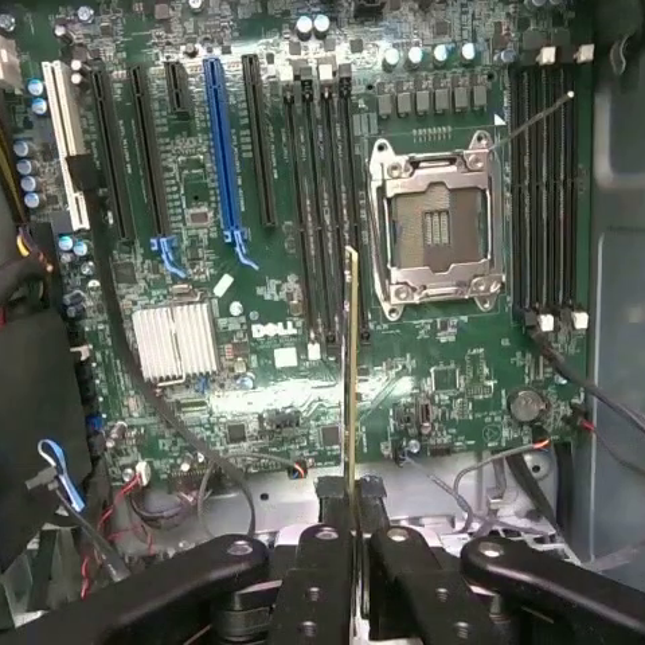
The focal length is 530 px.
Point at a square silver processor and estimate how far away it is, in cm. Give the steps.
Location: (434, 215)
Edge pixels: (430, 154), (443, 300)
Size in the image = √((443 − 430)² + (300 − 154)²) = 147 px
True size ≈ 8.3 cm
Depth = focal length × true size / size in the image = 530 × 8.3 / 147 = 29.9 cm
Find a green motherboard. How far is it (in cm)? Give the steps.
Location: (243, 126)
Edge pixels: (59, 241), (587, 241)
Size in the image = 587 − 59 = 528 px
True size ≈ 30.5 cm
Depth = focal length × true size / size in the image = 530 × 30.5 / 528 = 30.6 cm
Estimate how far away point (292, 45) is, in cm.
28.3
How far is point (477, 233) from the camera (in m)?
0.306
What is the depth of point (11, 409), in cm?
23.2
